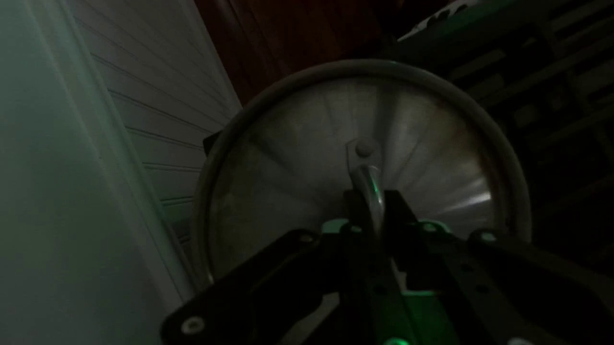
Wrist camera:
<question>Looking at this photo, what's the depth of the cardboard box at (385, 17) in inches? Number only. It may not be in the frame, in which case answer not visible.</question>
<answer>not visible</answer>
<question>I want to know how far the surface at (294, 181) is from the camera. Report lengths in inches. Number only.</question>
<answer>7.5</answer>
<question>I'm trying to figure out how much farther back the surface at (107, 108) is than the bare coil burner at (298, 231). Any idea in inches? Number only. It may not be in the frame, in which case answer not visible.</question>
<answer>not visible</answer>
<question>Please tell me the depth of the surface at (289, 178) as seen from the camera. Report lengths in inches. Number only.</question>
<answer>7.5</answer>
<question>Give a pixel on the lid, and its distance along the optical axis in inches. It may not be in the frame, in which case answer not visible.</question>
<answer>(288, 182), 7.5 inches</answer>
